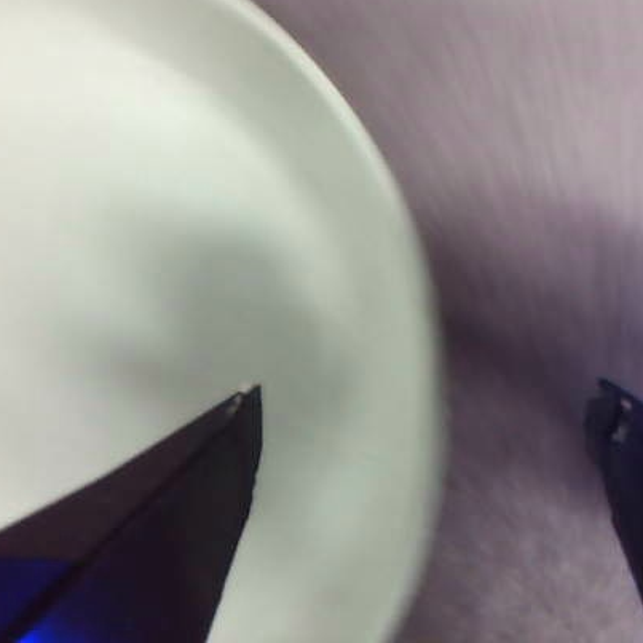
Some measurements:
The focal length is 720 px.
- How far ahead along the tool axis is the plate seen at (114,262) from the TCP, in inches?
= 2.6
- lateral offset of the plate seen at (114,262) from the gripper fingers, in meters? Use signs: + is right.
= -0.084
